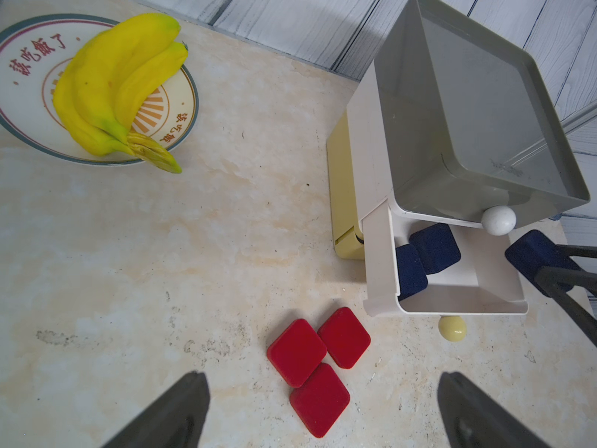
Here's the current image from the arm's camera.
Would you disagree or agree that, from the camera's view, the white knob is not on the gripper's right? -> disagree
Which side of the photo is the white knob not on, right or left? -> left
